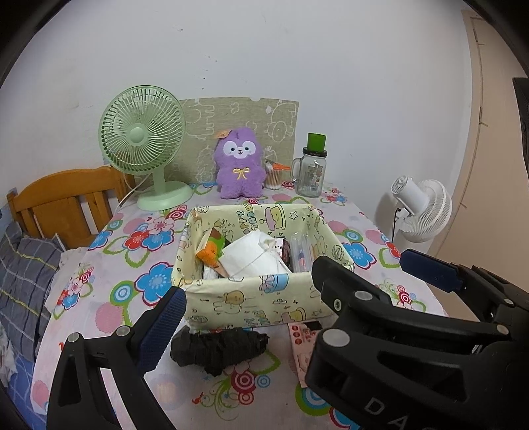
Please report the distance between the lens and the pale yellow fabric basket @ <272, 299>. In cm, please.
20.5
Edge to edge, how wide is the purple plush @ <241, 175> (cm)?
12.4
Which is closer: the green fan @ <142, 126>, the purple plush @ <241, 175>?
green fan
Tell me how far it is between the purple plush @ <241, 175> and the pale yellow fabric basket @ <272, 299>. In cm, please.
39.8
